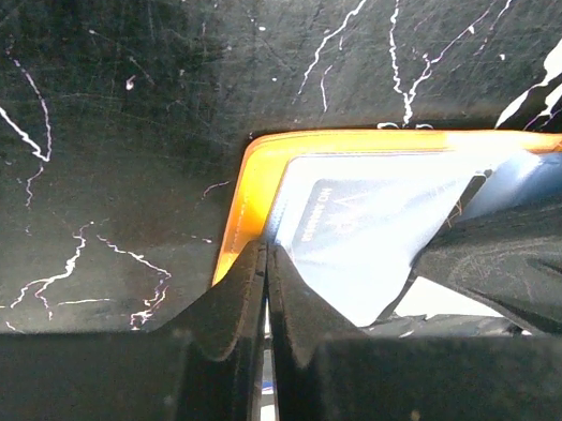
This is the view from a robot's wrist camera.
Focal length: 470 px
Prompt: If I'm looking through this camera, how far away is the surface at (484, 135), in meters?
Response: About 0.134 meters from the camera.

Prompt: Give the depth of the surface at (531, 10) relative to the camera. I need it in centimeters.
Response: I'd say 10.7 centimeters.

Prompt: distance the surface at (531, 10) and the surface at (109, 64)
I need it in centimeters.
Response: Best guess: 9.5 centimeters.

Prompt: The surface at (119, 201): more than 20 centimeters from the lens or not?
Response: No

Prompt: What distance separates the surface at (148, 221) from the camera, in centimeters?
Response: Estimated at 12.8 centimeters.

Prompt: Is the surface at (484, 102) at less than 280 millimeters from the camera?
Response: Yes

